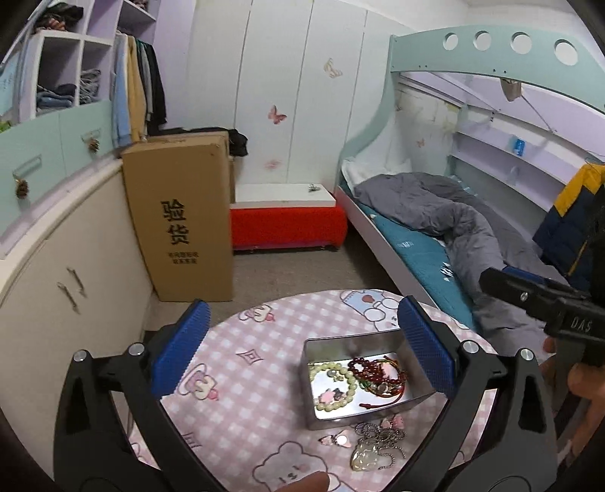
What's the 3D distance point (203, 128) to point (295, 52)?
approximately 0.764 metres
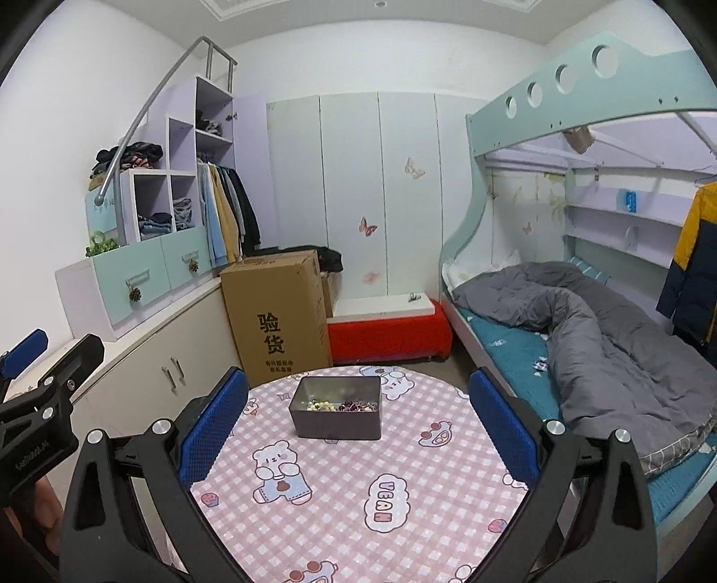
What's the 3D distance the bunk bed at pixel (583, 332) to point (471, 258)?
approximately 1.185 metres
